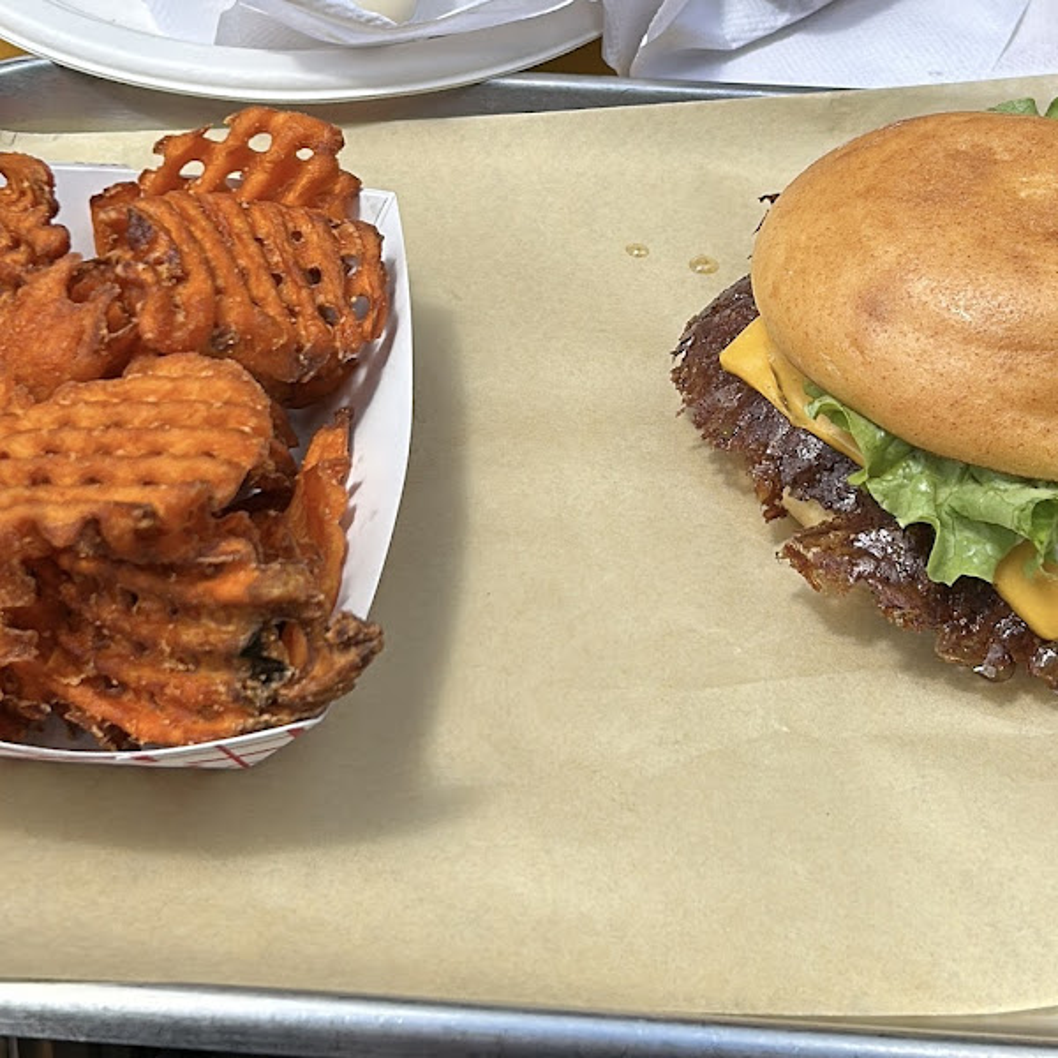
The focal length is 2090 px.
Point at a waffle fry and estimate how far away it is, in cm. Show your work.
Location: (249, 283)
Endpoints: (97, 237), (383, 325)
Apparent span = sqrt((383 - 97)^2 + (325 - 237)^2) = 299 px
Real span ≈ 6.6 cm
Depth = focal length * real span / apparent span = 2090 * 6.6 / 299 = 46.1 cm
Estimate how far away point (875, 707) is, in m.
0.48
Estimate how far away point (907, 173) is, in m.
0.48
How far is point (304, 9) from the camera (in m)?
0.58
